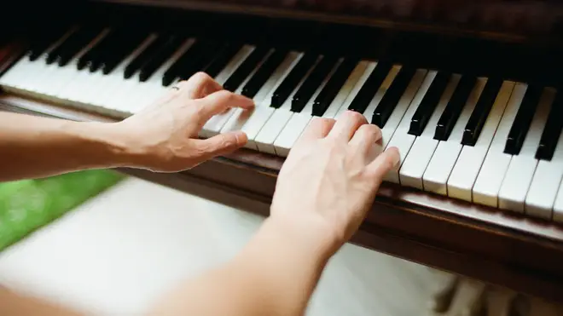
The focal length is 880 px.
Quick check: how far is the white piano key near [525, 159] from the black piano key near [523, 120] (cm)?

4.9 centimeters

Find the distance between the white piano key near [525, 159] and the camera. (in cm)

77.9 centimeters

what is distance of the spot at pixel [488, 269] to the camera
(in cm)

81.7 centimeters

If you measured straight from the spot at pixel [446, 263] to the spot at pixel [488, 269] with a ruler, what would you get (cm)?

4.2 centimeters

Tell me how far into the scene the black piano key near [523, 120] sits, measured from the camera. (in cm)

81.1 centimeters

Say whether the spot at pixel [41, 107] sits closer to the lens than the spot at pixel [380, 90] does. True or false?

false

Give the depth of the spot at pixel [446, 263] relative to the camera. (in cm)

84.1 centimeters

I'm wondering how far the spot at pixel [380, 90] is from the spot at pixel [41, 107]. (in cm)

43.1 centimeters

